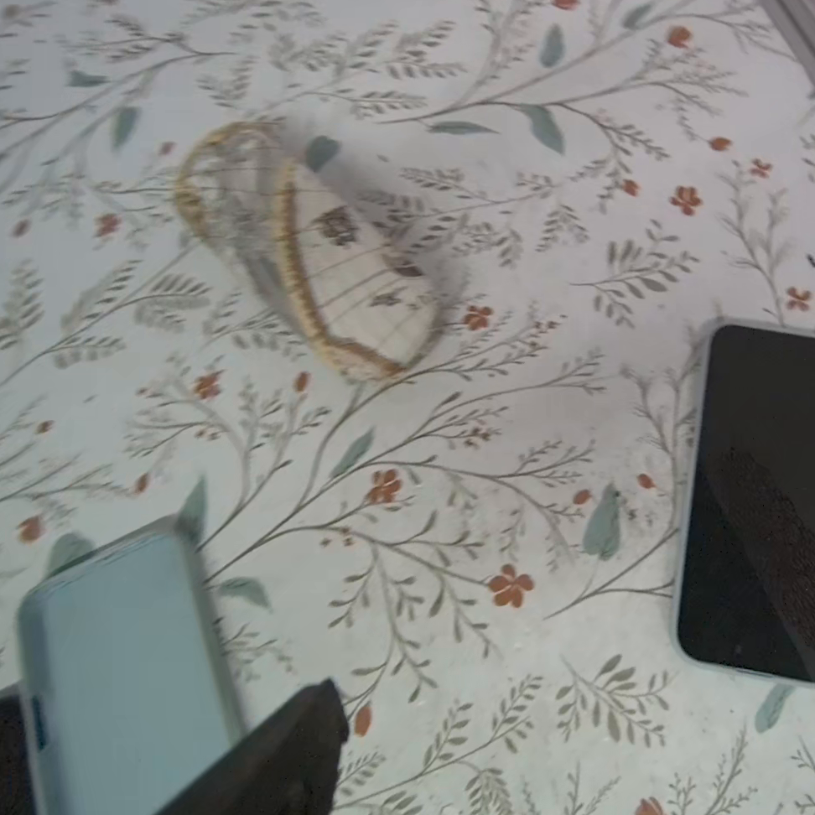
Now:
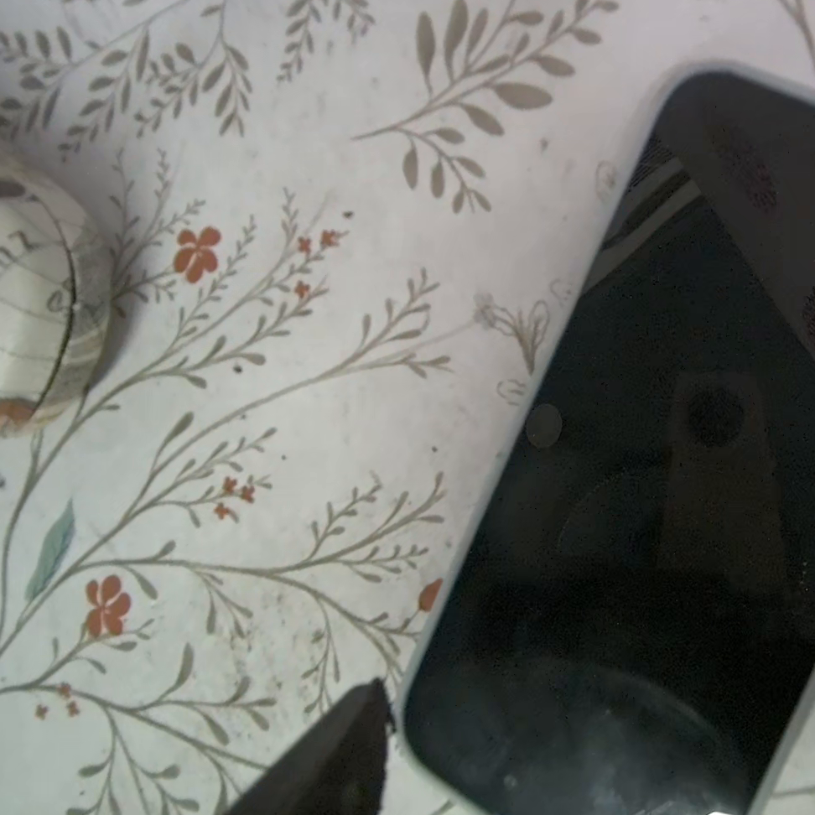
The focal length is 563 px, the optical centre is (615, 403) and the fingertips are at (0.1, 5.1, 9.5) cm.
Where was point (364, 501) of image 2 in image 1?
[551, 448]
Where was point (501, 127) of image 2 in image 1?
[643, 295]
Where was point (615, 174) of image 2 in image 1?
[691, 326]
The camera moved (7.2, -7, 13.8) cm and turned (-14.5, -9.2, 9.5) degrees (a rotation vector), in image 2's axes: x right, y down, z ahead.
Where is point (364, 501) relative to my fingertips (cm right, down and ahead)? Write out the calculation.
Match in image 1: (551, 448)
Lens distortion: small
Without the rotation = (551, 448) rotated by (14.5, 9.2, -9.5) degrees = (638, 307)
Shift in x = 638 - 364 = 274 px
Pixels from centre = 638 - 615 = 23 px
Depth = (focal length * move right - pixels from centre * move ahead) / shift = (563 * 7.2 - 23 * 13.8) / 274 = (4053.6 - 317.4) / 274 = 3736.2 / 274 = 13.6 cm
Right of the camera ≈ -6.1 cm
Down from the camera ≈ 2.2 cm
From the fingertips = (right, down, depth) - fingertips = (-6.1, 2.2, 13.6) - (0.1, 5.1, 9.5) = (-6.2, -2.9, 4.1) cm
Between the fingers? no
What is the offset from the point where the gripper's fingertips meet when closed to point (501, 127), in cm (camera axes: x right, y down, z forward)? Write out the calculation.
Match in image 1: (643, 295)
Lens distortion: small
Without the rotation = (643, 295) rotated by (14.5, 9.2, -9.5) degrees = (709, 121)
Shift in x = 709 - 501 = 208 px
Pixels from centre = 709 - 615 = 94 px
Depth = (focal length * move right - pixels from centre * move ahead) / shift = (563 * 7.2 - 94 * 13.8) / 208 = (4053.6 - 1297.2) / 208 = 2756.4 / 208 = 13.3 cm
Right of the camera ≈ -2.7 cm
Down from the camera ≈ -6.0 cm
From the fingertips = (right, down, depth) - fingertips = (-2.7, -6.0, 13.3) - (0.1, 5.1, 9.5) = (-2.8, -11.1, 3.8) cm
Between the fingers? no
